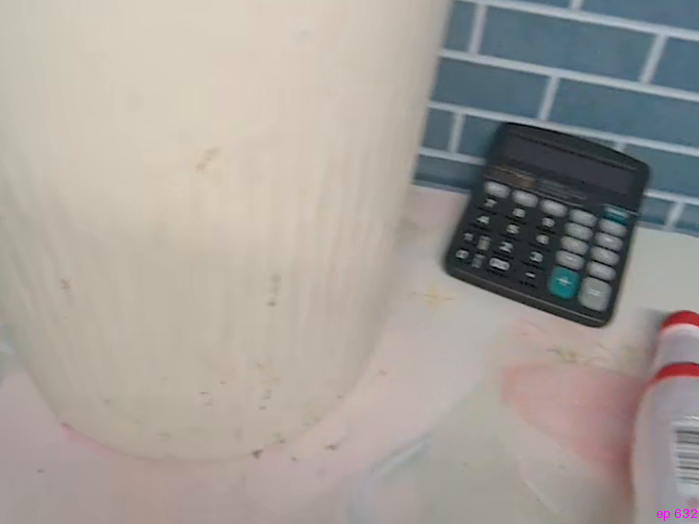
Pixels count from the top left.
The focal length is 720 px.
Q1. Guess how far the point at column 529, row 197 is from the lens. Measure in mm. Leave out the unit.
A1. 537

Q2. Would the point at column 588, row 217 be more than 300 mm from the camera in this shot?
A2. Yes.

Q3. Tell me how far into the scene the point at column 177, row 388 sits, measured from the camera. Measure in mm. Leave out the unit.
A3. 342

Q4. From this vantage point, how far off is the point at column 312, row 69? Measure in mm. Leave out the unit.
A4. 245

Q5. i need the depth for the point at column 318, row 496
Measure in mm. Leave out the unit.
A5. 378

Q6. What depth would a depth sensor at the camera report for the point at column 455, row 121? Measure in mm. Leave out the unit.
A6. 586

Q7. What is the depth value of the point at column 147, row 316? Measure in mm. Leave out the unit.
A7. 307

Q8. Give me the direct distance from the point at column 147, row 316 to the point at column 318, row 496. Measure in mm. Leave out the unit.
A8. 139

